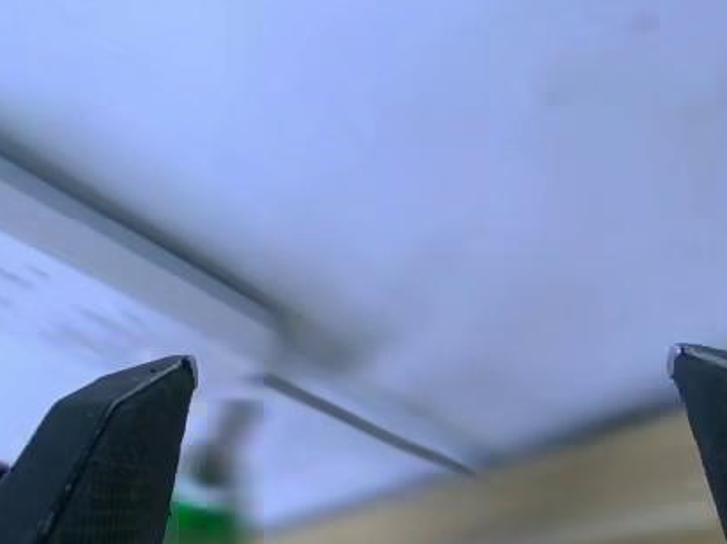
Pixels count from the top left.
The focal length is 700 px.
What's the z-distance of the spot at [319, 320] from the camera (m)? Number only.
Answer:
0.341
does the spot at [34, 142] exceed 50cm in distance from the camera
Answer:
No
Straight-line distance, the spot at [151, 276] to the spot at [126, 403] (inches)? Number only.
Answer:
8.3
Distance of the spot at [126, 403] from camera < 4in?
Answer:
Yes
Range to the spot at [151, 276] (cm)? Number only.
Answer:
28.0
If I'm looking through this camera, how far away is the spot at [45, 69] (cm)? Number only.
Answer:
24.3
